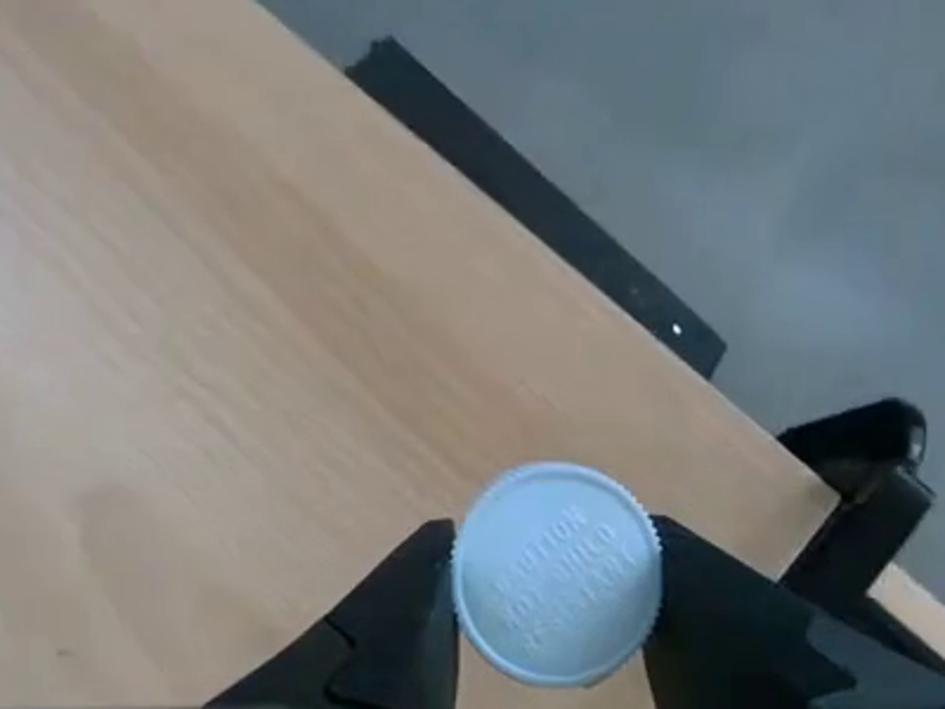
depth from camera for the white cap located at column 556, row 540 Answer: 9.1 centimeters.
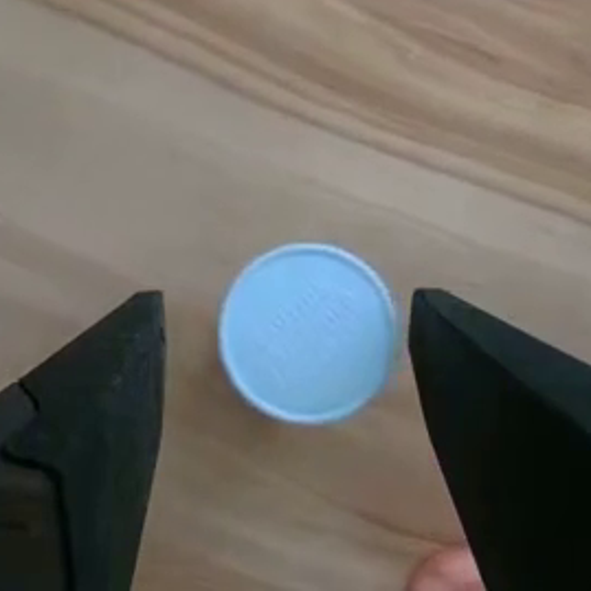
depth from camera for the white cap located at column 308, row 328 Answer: 10.0 centimeters.
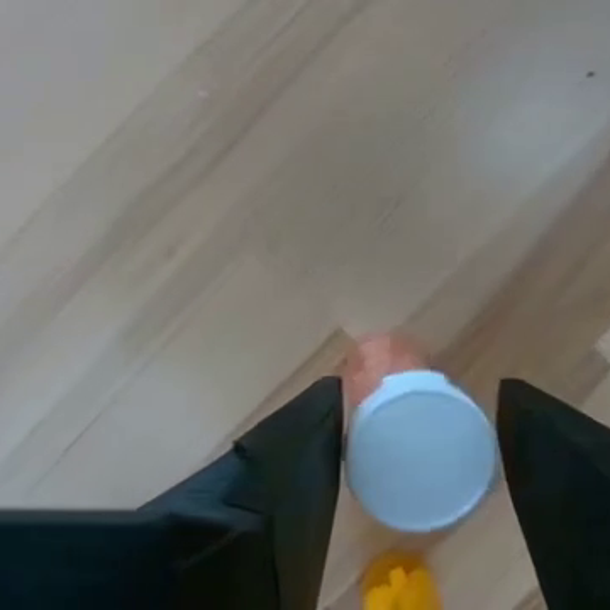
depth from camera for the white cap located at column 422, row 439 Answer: 8.5 centimeters.
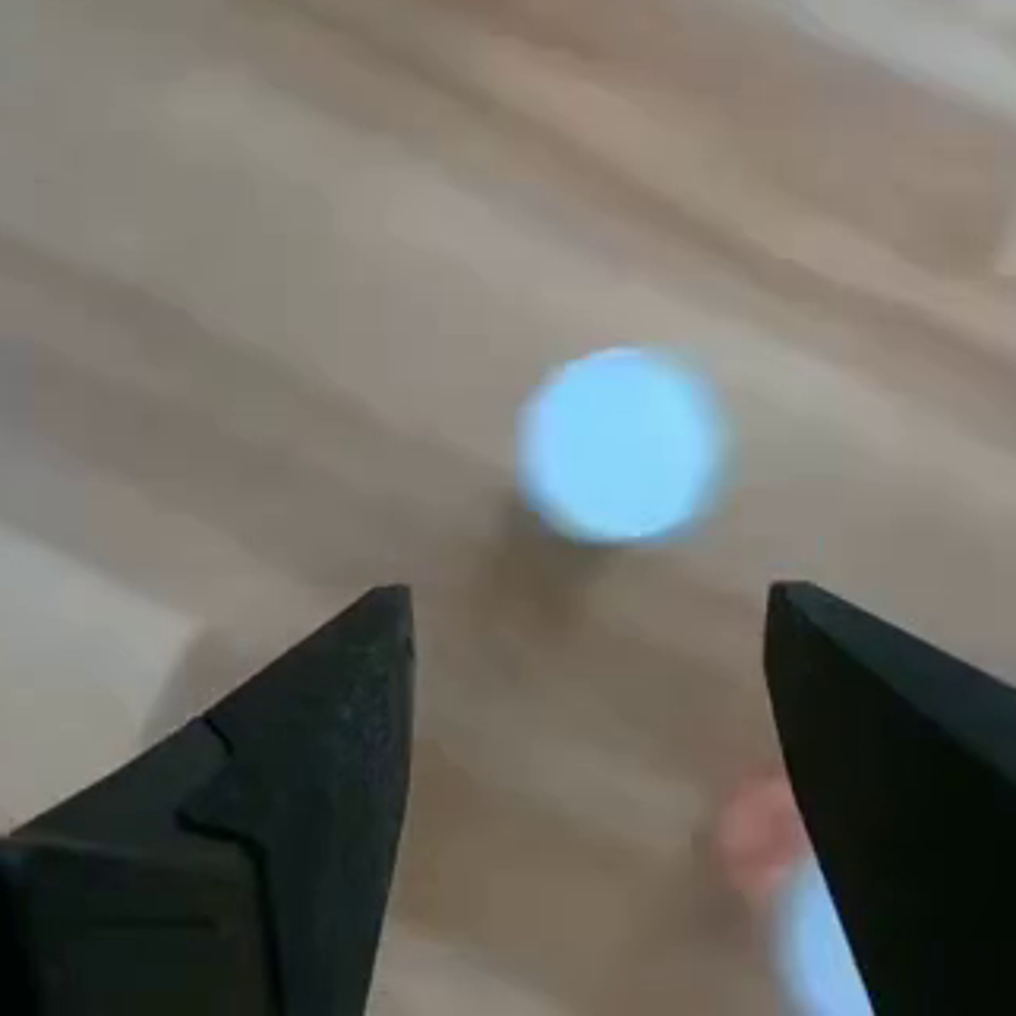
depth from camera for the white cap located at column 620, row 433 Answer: 13.7 centimeters.
